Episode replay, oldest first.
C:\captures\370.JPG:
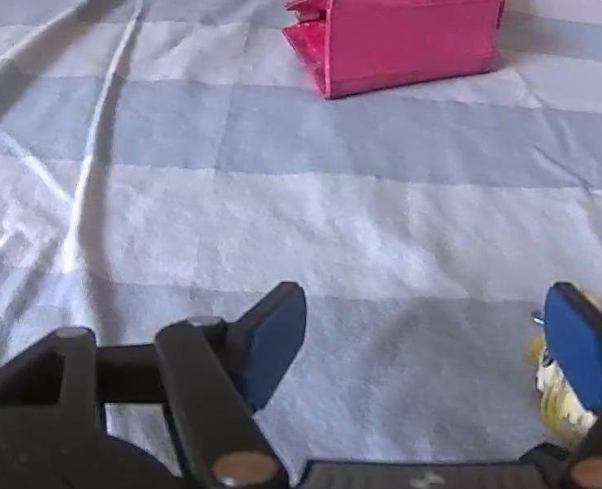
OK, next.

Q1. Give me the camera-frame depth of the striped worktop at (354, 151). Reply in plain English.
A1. From the lens, the striped worktop at (354, 151) is about 0.25 metres away.

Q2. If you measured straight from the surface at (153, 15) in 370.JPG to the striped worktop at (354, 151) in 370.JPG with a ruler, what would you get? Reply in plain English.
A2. The distance separating the surface at (153, 15) in 370.JPG and the striped worktop at (354, 151) in 370.JPG is roughly 0.17 metres.

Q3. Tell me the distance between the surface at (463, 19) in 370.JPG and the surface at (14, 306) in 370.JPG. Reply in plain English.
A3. The distance separating the surface at (463, 19) in 370.JPG and the surface at (14, 306) in 370.JPG is roughly 0.24 metres.

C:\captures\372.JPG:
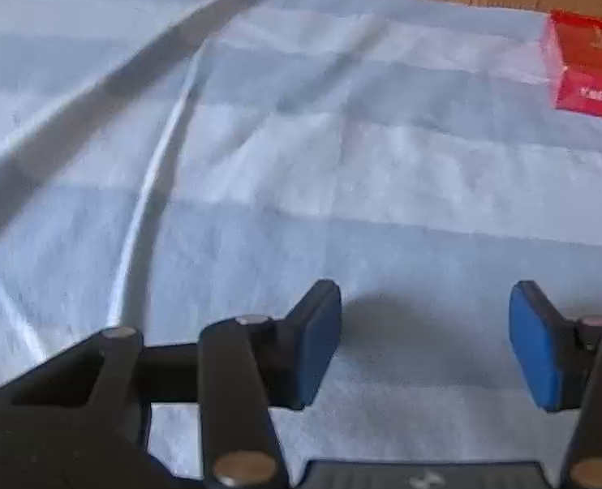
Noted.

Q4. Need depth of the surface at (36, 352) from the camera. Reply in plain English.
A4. From the viewpoint of this photo, the surface at (36, 352) is 0.16 metres away.

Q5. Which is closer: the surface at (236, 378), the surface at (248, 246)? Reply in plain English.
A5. The surface at (236, 378) and the surface at (248, 246) differ in depth, and the closer of them is the surface at (236, 378).

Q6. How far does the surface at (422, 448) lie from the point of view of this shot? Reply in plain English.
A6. The surface at (422, 448) is at a depth of 0.14 metres.

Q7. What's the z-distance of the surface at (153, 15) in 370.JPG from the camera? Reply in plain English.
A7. The picture puts the surface at (153, 15) in 370.JPG at a depth of 0.33 metres.

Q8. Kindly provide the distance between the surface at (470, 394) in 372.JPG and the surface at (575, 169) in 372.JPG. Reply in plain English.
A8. distance from the surface at (470, 394) in 372.JPG to the surface at (575, 169) in 372.JPG is roughly 0.12 metres

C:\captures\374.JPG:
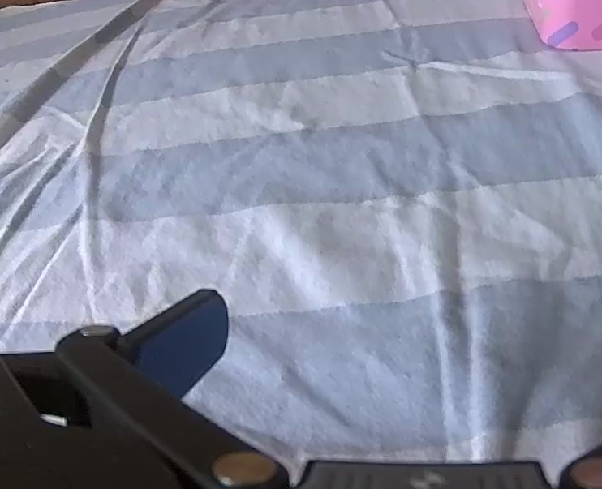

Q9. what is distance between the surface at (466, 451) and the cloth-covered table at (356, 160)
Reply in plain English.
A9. Between the surface at (466, 451) and the cloth-covered table at (356, 160), the distance is 0.16 metres.

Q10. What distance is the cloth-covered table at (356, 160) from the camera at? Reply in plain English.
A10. The cloth-covered table at (356, 160) is at a depth of 0.29 metres.

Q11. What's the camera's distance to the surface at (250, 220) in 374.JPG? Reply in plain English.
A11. The surface at (250, 220) in 374.JPG appears at a camera distance of 0.28 metres.

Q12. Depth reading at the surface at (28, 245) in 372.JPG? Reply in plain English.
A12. From the lens, the surface at (28, 245) in 372.JPG is about 0.19 metres away.

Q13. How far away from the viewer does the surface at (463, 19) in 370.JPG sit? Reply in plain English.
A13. The surface at (463, 19) in 370.JPG sits 0.27 metres from the camera.

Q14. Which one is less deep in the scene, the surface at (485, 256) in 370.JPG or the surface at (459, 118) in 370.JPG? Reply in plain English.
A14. Weighing the surface at (485, 256) in 370.JPG against the surface at (459, 118) in 370.JPG for camera distance, the nearer is the surface at (485, 256) in 370.JPG.

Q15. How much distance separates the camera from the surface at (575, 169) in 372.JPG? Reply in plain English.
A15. Judging by eye, the surface at (575, 169) in 372.JPG is 0.22 metres from the camera.

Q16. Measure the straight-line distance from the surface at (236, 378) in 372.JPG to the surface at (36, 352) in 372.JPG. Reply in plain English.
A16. The distance separating the surface at (236, 378) in 372.JPG and the surface at (36, 352) in 372.JPG is roughly 0.10 metres.

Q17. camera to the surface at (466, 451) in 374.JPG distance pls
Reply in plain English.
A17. From where the picture was taken, the surface at (466, 451) in 374.JPG is about 0.18 metres away.

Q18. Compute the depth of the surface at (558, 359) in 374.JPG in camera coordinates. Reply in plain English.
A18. The distance between the lens and the surface at (558, 359) in 374.JPG is 0.19 metres.

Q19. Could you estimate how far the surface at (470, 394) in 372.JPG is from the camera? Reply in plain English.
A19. The surface at (470, 394) in 372.JPG sits 0.15 metres from the camera.

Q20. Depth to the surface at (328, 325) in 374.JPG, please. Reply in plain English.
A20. The picture puts the surface at (328, 325) in 374.JPG at a depth of 0.22 metres.

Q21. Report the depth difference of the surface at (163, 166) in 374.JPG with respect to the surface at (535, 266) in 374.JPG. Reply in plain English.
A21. Depth-wise, the surface at (163, 166) in 374.JPG exceeds the surface at (535, 266) in 374.JPG by 0.10 metres.

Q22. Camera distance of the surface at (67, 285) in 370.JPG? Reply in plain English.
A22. The surface at (67, 285) in 370.JPG lies at roughly 0.20 metres from the camera.

